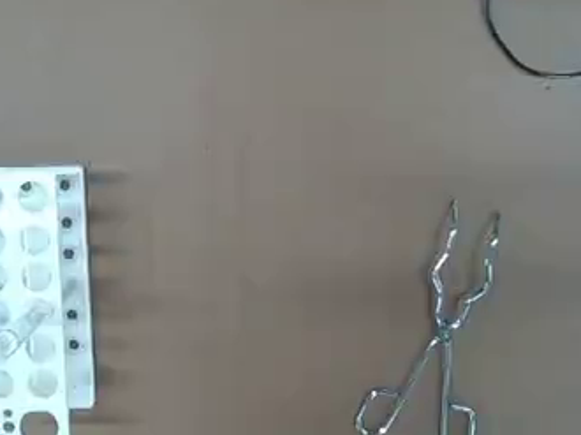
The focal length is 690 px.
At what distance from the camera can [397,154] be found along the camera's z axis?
0.606 meters

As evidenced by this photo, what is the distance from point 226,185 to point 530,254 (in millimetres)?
280

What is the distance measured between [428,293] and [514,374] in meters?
0.114

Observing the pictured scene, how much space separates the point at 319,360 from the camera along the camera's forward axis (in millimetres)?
626

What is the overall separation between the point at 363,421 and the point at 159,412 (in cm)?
18.9

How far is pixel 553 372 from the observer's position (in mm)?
643

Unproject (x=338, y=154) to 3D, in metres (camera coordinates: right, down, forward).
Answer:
(0.041, -0.055, 0.603)

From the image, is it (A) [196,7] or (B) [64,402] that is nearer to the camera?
(B) [64,402]

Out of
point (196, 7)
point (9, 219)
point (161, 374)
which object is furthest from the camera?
point (161, 374)

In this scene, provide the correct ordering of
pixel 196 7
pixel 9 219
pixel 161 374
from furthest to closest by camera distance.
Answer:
pixel 161 374
pixel 196 7
pixel 9 219

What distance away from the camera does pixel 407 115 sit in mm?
602

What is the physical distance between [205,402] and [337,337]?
0.444ft

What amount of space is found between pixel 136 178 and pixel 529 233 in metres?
0.352

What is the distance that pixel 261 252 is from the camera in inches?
23.97

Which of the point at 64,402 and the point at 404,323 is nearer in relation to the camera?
the point at 64,402

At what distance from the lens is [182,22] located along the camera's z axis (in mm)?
578

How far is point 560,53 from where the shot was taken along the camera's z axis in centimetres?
60.5

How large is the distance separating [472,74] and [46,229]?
1.239ft

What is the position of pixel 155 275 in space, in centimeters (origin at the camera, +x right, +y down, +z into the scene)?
(-12.1, 5.2, 60.5)

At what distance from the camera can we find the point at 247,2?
0.580 m

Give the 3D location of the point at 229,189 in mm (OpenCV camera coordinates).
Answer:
(-54, -25, 600)

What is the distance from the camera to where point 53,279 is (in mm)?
504

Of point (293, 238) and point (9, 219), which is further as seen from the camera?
point (293, 238)
